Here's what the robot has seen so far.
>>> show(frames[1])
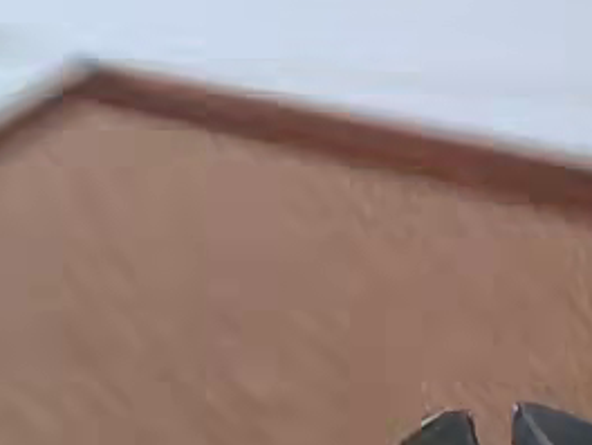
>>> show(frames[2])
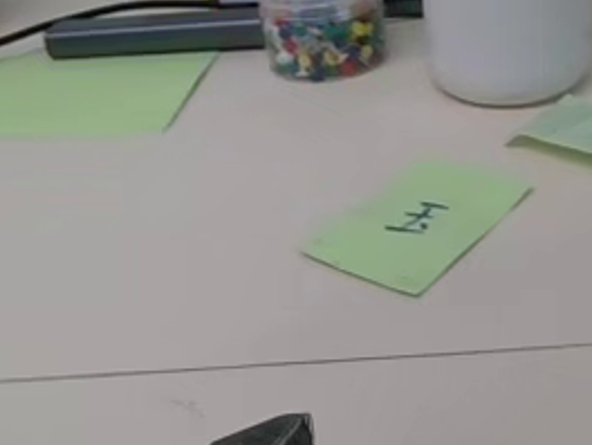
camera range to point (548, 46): 37.1 cm
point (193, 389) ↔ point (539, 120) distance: 19.5 cm
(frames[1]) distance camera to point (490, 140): 23.9 cm
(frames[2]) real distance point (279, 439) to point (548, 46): 31.7 cm
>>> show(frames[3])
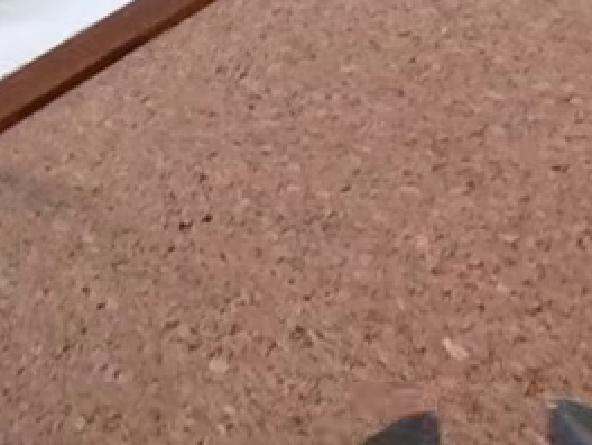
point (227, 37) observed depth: 20.9 cm
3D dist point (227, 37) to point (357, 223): 7.7 cm
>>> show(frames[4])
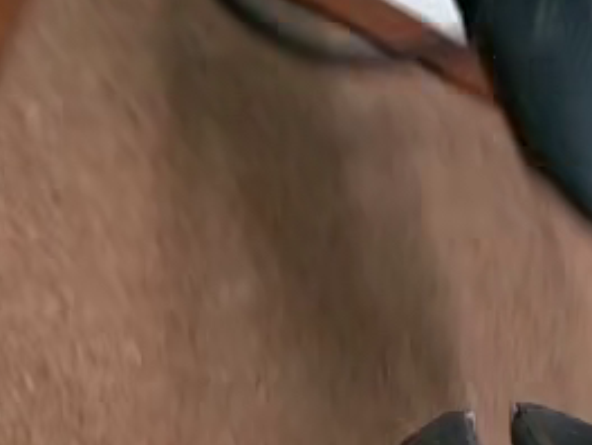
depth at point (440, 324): 22.3 cm
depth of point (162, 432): 17.5 cm
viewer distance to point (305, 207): 22.1 cm
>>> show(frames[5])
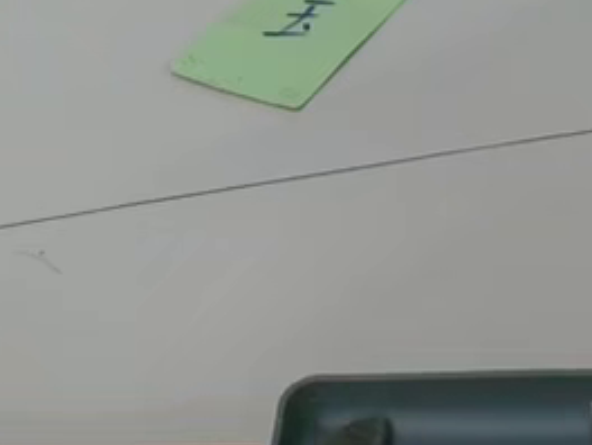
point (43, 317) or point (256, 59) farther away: Point (256, 59)
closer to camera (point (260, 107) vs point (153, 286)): Point (153, 286)
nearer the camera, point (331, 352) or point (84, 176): Point (331, 352)
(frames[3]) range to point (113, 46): 21.8 cm
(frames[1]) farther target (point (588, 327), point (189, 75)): Point (189, 75)
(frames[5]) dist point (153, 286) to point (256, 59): 9.4 cm
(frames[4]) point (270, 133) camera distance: 22.7 cm
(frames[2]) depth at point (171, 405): 25.7 cm
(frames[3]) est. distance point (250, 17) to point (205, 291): 8.9 cm
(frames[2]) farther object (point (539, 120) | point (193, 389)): Point (539, 120)
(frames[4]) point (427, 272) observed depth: 22.9 cm
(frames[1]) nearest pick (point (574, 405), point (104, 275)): Point (574, 405)
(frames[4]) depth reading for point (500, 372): 22.6 cm
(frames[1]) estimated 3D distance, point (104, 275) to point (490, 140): 10.6 cm
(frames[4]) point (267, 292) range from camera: 20.3 cm
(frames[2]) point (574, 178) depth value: 33.4 cm
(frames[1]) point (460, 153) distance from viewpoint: 21.5 cm
